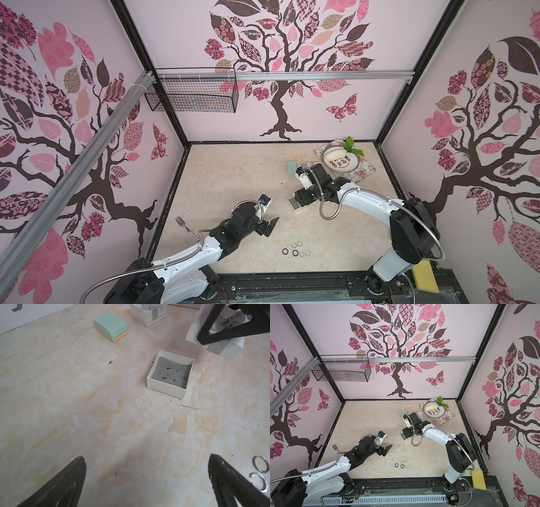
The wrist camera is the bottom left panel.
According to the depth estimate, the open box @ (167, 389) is 24 cm from the camera.
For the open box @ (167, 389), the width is 8 cm.
